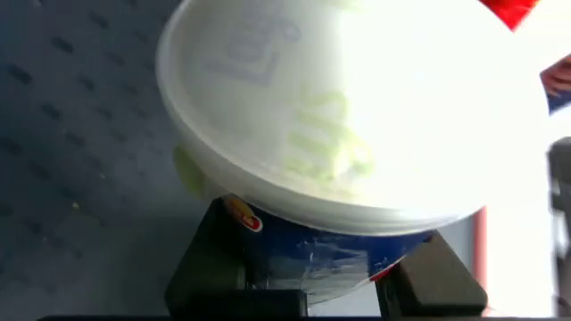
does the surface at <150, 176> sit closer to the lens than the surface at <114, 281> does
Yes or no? no
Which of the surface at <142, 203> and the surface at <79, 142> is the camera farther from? Farther: the surface at <142, 203>
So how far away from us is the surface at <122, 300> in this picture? Maybe 209 millimeters.
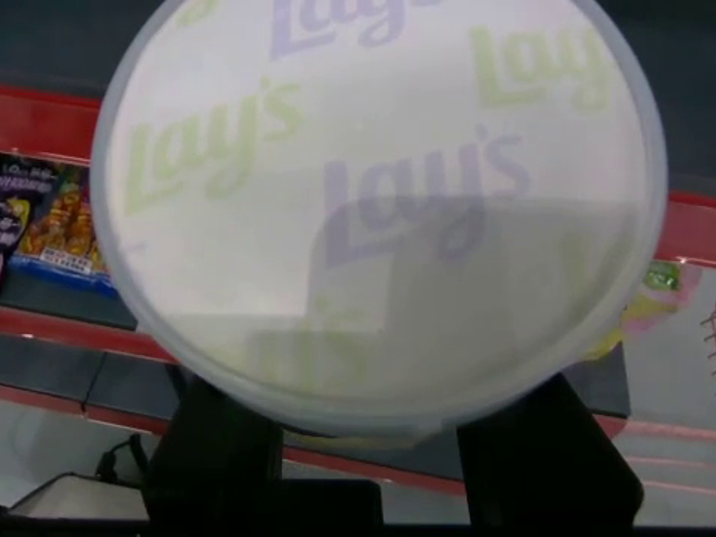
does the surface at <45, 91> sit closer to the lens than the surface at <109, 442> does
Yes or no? yes
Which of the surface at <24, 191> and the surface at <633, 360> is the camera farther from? Farther: the surface at <633, 360>
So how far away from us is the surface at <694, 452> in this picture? Maybe 1141 millimeters.
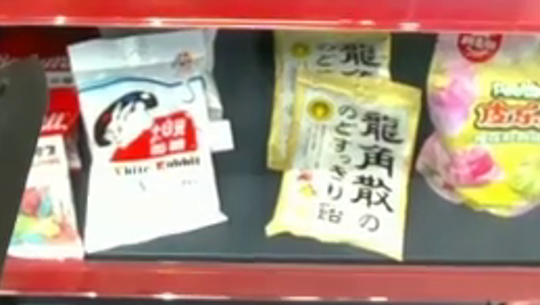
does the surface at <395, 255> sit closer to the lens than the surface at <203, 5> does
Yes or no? no
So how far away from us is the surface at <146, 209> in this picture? Maybe 678 millimeters.
